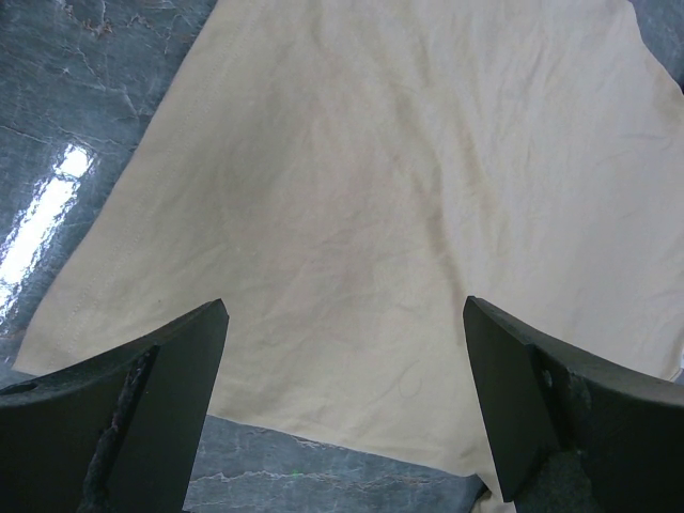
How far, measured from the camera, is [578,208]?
1.287 ft

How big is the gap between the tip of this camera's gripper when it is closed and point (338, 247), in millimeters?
137

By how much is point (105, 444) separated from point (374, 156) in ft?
0.796

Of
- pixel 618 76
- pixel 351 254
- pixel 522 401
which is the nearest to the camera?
pixel 522 401

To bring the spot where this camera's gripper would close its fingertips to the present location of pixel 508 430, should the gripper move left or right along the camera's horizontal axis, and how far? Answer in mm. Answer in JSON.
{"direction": "right", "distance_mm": 44}

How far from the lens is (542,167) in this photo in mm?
361

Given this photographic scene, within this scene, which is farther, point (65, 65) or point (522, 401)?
point (65, 65)

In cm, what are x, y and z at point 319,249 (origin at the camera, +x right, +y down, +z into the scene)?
(-1.9, -0.6, 27.8)

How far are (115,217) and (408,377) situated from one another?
9.19 inches

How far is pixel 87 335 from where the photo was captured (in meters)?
0.224

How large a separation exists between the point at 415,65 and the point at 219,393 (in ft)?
0.837

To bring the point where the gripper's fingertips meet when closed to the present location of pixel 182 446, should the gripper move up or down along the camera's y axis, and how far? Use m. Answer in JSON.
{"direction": "down", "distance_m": 0.032}

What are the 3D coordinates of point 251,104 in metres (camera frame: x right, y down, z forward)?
(-0.057, -0.090, 0.245)

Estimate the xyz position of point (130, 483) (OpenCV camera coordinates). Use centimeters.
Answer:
(-4.5, 4.7, 8.5)

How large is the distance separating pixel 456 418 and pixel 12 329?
1.054ft

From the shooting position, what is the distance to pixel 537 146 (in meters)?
0.355

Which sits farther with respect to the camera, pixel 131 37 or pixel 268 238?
pixel 268 238

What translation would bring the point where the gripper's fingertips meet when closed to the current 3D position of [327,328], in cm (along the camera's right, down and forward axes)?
(-1.2, 3.0, 14.0)

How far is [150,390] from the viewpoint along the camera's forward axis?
0.306 feet

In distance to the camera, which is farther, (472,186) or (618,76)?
(618,76)

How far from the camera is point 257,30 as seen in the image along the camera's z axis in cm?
24.0

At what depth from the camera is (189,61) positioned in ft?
0.745

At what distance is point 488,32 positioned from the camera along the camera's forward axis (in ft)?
1.035

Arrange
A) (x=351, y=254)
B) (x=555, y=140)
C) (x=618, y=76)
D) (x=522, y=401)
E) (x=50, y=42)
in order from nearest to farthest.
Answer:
(x=522, y=401), (x=50, y=42), (x=351, y=254), (x=555, y=140), (x=618, y=76)

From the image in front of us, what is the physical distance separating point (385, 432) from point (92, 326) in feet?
0.723

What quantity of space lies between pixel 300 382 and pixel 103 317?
12.9 cm

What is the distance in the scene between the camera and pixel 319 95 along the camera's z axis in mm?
263
